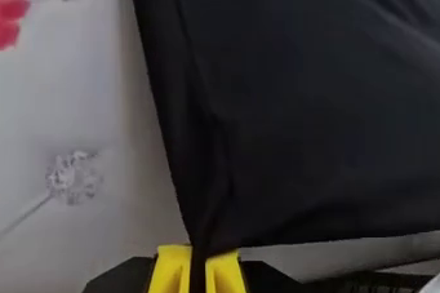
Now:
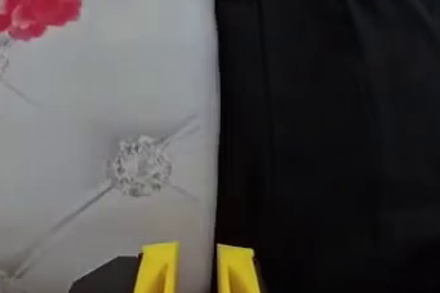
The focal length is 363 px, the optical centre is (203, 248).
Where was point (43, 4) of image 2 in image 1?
out of view
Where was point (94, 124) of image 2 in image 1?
[33, 141]
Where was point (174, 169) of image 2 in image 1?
[106, 180]
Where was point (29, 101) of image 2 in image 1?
out of view
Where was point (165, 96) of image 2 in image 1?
[97, 115]
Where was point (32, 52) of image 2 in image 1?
out of view
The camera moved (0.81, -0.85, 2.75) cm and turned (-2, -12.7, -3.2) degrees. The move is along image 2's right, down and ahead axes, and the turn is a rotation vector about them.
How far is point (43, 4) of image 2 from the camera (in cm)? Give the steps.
Same point in image 1: out of view, so can't triangulate
Depth ≈ 19.3 cm
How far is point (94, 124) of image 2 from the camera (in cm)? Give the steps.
Same point in image 1: (33, 141)
Lens distortion: too large to triangulate
Depth ≈ 19.9 cm
